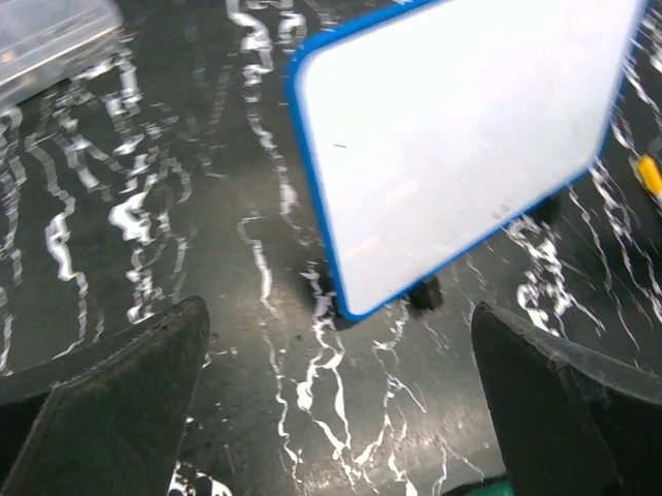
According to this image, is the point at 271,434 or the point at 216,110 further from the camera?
the point at 216,110

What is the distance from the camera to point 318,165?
23.8cm

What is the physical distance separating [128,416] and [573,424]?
0.090 meters

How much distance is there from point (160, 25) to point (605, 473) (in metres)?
0.456

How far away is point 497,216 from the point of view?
37.3cm

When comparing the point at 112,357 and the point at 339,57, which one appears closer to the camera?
the point at 112,357

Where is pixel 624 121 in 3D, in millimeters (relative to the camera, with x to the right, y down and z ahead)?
(323, -140, 478)

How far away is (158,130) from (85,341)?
17.7 centimetres

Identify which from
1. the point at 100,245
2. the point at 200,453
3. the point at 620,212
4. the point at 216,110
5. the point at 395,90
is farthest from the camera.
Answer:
the point at 620,212

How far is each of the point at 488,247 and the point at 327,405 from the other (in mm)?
201

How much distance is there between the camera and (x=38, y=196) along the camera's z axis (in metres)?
0.346

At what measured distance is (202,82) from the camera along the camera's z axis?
0.398 meters

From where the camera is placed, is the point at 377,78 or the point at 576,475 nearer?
the point at 576,475

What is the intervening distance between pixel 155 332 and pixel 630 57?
60.9 centimetres

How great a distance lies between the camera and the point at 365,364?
356 millimetres

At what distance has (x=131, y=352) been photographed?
0.097 meters

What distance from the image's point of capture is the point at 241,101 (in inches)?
15.72

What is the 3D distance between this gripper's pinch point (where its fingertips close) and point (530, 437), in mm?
70

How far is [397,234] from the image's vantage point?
1.017 feet

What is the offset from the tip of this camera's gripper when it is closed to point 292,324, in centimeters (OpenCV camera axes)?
(-3.3, 4.2, 20.5)

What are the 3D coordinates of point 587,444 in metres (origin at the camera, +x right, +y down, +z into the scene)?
(0.045, 0.035, 0.077)

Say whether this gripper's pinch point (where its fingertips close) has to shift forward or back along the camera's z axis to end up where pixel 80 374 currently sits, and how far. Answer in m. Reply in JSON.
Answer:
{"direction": "back", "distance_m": 0.066}

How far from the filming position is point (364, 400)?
34.8 centimetres

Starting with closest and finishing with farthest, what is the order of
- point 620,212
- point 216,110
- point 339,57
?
point 339,57 → point 216,110 → point 620,212

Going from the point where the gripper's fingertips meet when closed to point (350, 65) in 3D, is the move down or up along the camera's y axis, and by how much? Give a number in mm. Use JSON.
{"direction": "up", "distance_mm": 106}

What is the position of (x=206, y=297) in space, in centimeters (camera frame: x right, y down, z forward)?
(-9.6, 3.8, 34.8)

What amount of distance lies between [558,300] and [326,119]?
300 mm
